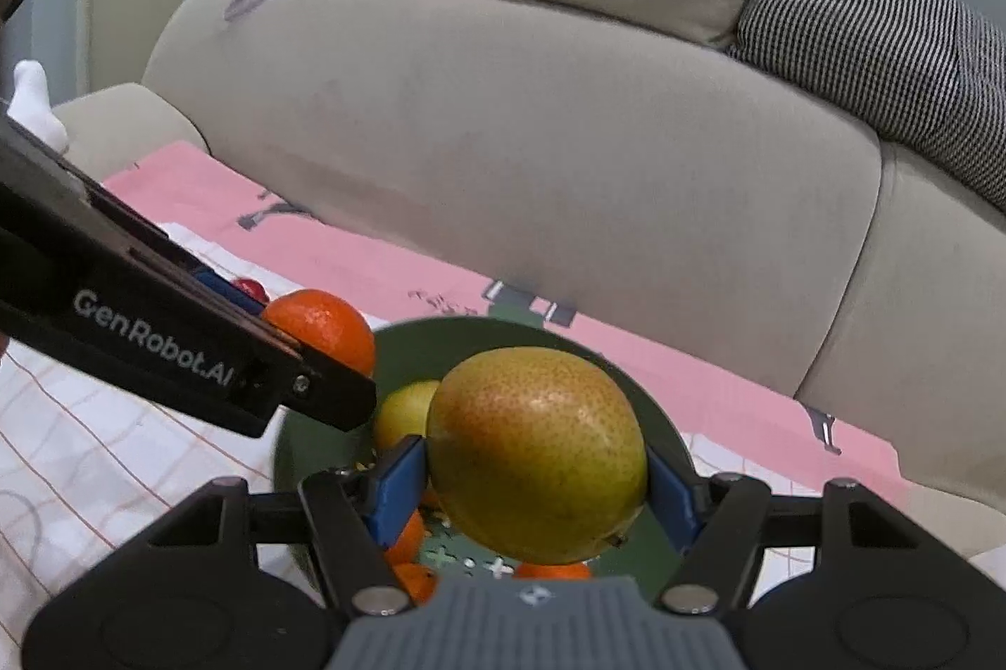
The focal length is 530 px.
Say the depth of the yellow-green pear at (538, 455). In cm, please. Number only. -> 11.6
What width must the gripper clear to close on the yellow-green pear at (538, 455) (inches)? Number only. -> 2.1
